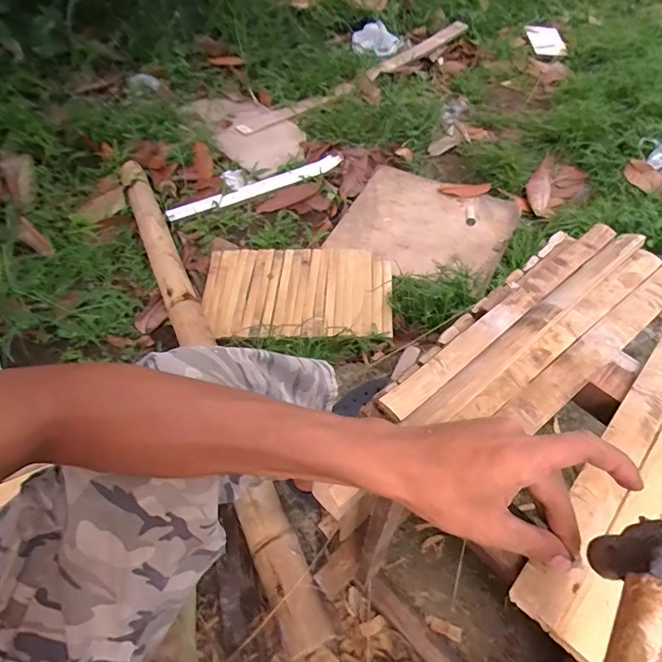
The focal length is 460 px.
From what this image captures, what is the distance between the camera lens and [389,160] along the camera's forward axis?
4.907 ft

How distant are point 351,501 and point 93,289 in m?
0.99

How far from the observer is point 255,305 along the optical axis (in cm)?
110.7

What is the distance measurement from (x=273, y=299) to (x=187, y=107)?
0.95 meters

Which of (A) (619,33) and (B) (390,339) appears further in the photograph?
(A) (619,33)

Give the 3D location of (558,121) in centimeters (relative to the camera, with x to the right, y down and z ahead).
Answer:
(76.4, -70.4, 154.4)

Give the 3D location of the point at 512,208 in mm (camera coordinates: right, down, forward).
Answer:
(540, -365, 1371)

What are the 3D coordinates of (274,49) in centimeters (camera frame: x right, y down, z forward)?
(-22.6, -112.6, 184.3)

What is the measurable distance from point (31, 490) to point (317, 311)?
2.532 feet

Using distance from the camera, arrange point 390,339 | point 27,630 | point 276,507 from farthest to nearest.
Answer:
point 390,339 → point 276,507 → point 27,630

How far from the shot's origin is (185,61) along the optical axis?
1.79 metres

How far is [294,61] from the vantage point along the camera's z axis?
1812 mm

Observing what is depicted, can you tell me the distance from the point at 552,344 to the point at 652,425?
0.10 metres

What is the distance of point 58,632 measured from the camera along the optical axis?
354 mm

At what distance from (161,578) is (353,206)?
1.16 m

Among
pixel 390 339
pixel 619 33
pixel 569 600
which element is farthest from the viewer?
pixel 619 33

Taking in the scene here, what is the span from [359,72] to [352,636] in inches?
72.95

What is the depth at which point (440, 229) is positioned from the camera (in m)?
1.31

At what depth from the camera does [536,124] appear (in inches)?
61.99

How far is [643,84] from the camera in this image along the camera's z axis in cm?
153.2

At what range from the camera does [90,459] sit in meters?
0.30

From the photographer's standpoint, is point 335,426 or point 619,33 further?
point 619,33

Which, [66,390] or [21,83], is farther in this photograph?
[21,83]
